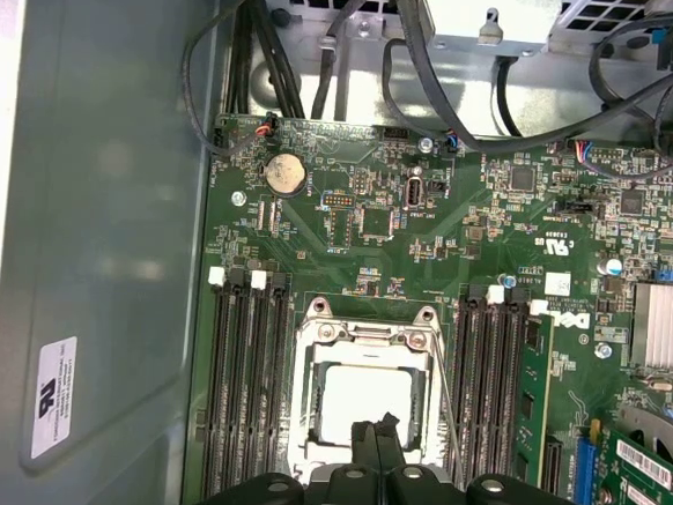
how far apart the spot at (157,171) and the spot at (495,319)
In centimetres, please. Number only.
17.3
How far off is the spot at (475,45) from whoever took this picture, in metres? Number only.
0.163
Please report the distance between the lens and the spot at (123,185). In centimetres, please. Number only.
15.6
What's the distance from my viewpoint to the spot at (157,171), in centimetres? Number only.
18.4
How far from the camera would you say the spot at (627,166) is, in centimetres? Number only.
23.6
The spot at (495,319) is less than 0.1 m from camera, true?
No
